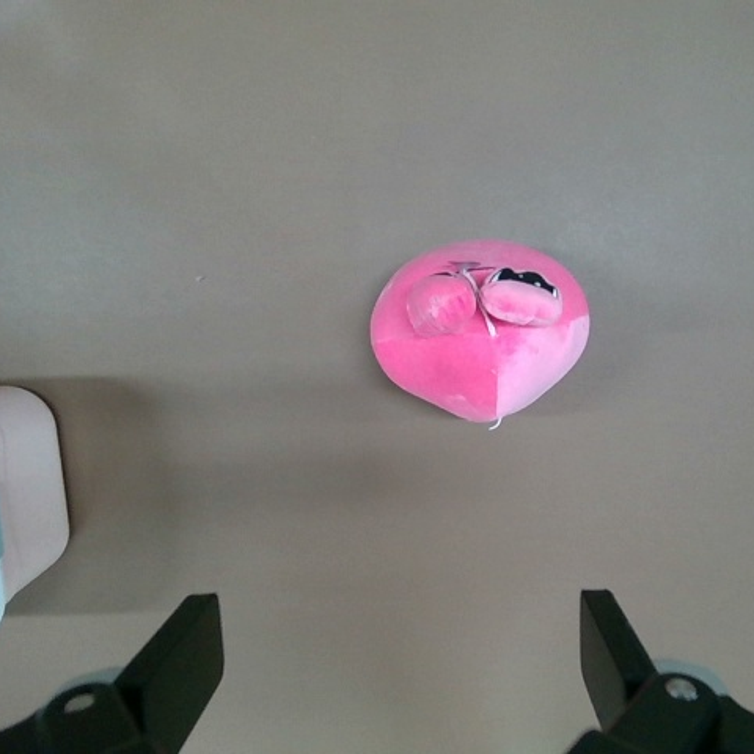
How far should the hand move laterally to line up with the black-and-white spotted eye at (506,274)? Tell me briefly.
Answer:
Approximately 59mm right.
What's the left/right, up/down, in/out move that gets the jaws onto the hot-pink plush toy at (478,321)? Answer in a sentence.
Answer:
The fingertips need to go 40mm right, 69mm up and 287mm forward.
Report the black-and-white spotted eye at (506,274)'s offset above or below the gripper's aim line in the gripper's frame. Answer in a sentence.
Answer:
Nudge it 103mm up.
How much approach distance remains between the fingertips and the black-and-white spotted eye at (506,274)? Tell me briefly.
Answer:
Around 282mm to go.
